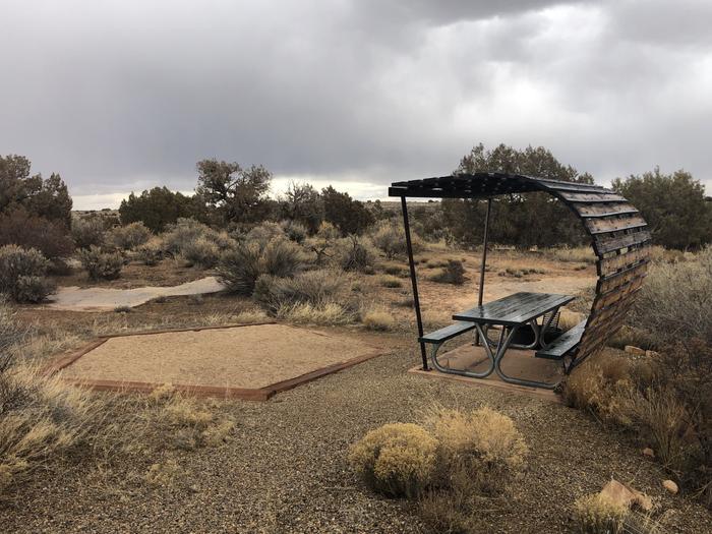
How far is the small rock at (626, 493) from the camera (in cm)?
315.2
